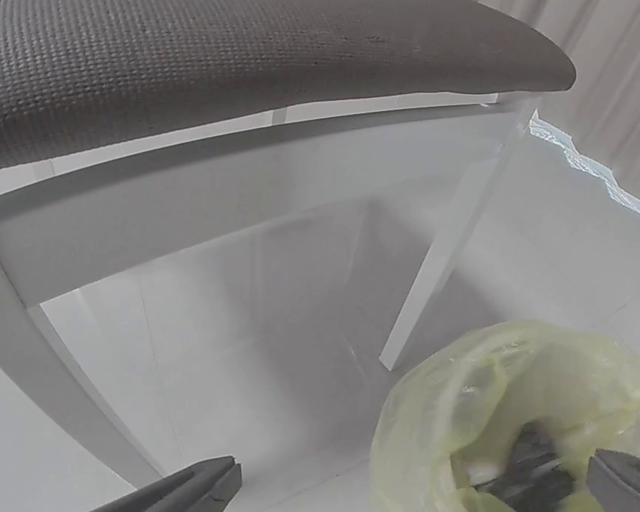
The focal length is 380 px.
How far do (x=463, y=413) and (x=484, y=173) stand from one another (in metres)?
0.196

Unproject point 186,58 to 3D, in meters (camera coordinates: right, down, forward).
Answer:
(-0.041, -0.057, 0.106)

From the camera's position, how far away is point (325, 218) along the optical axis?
0.748 metres

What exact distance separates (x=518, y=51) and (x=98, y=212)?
22.1 centimetres

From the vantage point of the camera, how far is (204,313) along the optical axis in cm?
56.2

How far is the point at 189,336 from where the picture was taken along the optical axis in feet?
1.745

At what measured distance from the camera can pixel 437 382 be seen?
25.8 cm

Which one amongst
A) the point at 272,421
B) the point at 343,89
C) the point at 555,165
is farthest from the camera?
the point at 555,165

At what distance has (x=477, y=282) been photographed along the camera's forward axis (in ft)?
2.229

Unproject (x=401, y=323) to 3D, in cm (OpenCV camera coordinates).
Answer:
(9.9, 8.3, 45.7)

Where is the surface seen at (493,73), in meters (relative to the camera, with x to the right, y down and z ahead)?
(0.087, -0.098, 0.176)

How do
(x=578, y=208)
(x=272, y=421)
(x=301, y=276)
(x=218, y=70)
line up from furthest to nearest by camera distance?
(x=578, y=208) > (x=301, y=276) > (x=272, y=421) > (x=218, y=70)

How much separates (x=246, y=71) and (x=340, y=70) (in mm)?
35

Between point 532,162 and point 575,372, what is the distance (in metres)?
1.047

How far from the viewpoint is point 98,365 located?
482 millimetres

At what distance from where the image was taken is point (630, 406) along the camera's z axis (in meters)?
0.249

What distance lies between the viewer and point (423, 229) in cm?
76.8

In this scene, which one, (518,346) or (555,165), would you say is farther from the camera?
(555,165)

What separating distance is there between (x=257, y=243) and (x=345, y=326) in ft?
0.720

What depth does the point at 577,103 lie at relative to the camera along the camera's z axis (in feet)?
3.995

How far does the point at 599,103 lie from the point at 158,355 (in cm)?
157.2

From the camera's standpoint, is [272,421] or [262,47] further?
[272,421]
